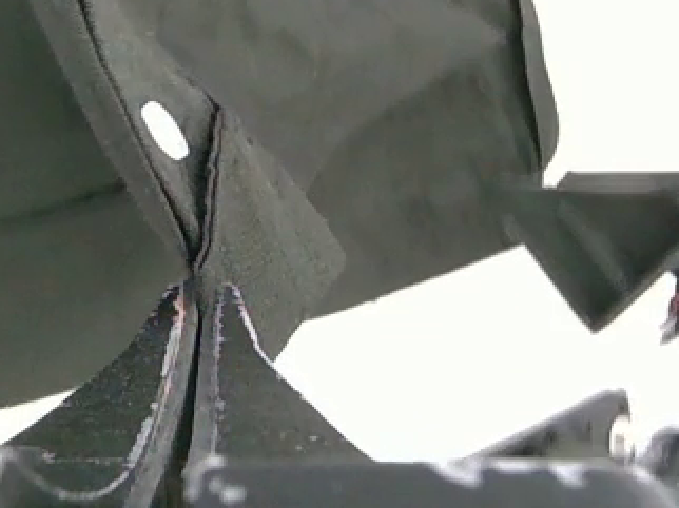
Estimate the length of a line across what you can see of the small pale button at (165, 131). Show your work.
Real span ≈ 1.2 cm
Opposite edges: (146, 103), (182, 157)
Span in the image = √((182 - 146)² + (157 - 103)²) = 65 px
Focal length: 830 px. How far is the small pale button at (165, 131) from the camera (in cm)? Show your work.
Depth = focal length · real span / span in the image = 830 · 1.2 / 65 = 15.3 cm
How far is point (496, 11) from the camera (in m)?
0.53
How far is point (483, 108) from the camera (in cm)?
53.6
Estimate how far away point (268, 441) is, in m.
0.08
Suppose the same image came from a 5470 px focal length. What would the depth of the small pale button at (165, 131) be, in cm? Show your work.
Depth = focal length · real span / span in the image = 5470 · 1.2 / 65 = 101.0 cm
